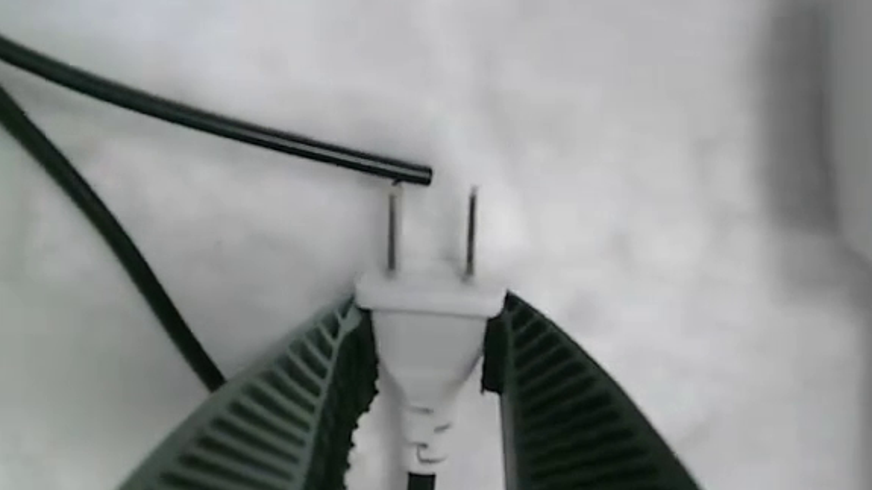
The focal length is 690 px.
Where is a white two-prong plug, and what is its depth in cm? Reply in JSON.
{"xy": [431, 308], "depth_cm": 11.6}
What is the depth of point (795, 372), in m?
0.128
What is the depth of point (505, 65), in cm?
10.9
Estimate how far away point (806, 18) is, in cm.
10.6
